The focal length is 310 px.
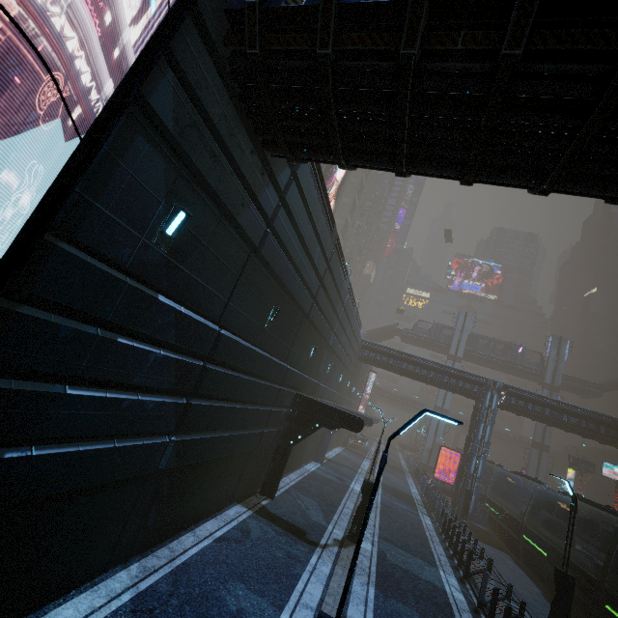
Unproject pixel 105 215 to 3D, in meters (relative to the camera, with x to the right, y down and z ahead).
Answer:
(-3.11, -1.42, 4.72)

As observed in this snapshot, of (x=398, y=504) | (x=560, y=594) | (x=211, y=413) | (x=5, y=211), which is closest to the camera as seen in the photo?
(x=5, y=211)

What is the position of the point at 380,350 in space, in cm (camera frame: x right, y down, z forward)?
(746, 426, 3206)

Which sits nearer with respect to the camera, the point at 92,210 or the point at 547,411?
the point at 92,210

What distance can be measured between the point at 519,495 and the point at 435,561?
13.3 metres

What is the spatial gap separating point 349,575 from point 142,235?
240 inches

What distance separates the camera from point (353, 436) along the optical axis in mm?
43281

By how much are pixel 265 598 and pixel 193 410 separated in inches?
205

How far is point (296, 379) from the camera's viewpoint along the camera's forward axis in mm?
15242

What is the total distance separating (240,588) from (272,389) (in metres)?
6.06

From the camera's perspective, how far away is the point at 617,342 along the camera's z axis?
250 ft

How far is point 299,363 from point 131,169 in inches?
475

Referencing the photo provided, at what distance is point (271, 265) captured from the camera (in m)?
9.59

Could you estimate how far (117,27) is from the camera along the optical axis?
3.99m

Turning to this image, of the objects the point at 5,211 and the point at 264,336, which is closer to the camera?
the point at 5,211

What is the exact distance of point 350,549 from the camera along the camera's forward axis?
490 inches

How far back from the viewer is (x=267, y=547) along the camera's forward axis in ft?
34.2

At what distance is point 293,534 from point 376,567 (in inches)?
135

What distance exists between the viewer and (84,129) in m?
3.60

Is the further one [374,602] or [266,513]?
[266,513]

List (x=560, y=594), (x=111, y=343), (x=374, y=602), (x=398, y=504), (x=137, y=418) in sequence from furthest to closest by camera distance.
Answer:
1. (x=398, y=504)
2. (x=560, y=594)
3. (x=374, y=602)
4. (x=137, y=418)
5. (x=111, y=343)

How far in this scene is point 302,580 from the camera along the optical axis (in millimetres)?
9320

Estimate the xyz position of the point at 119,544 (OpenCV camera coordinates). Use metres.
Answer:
(-4.30, 5.33, 7.00)
